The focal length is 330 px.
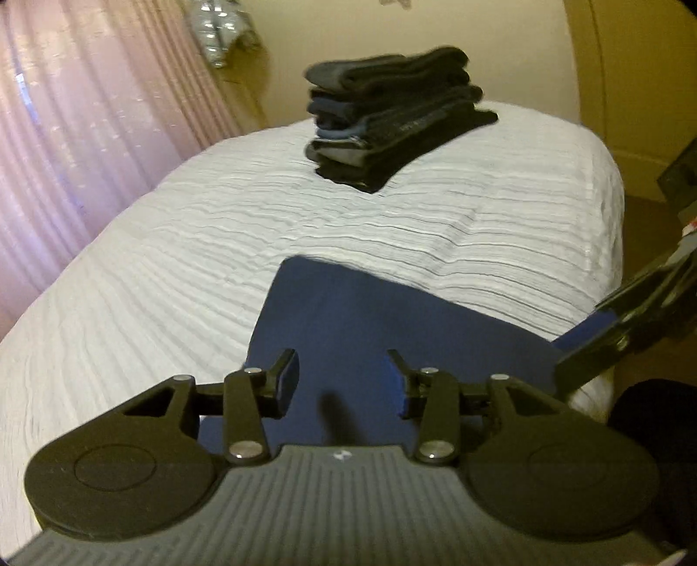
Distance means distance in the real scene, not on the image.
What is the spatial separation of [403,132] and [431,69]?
0.176 meters

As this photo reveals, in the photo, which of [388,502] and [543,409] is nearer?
[388,502]

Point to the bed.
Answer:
[174, 261]

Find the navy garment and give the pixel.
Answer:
(349, 318)

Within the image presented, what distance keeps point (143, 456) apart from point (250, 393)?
0.040 meters

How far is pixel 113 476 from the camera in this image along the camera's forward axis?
4.3cm

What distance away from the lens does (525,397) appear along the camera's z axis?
82 mm

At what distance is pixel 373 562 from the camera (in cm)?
3.5

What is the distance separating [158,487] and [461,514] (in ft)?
0.180

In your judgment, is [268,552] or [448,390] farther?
[448,390]

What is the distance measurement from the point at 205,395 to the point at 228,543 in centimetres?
6.0

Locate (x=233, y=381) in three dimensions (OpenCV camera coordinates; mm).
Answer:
(-36, 30, 95)

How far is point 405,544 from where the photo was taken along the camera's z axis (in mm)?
38

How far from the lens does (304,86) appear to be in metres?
1.724

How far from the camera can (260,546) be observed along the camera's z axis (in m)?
0.037

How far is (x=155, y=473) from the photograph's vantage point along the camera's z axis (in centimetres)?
4.7

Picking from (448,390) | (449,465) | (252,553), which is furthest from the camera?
(448,390)

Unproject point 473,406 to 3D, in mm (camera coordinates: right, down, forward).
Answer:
(40, 38, 92)

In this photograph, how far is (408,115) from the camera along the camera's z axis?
53.6 centimetres
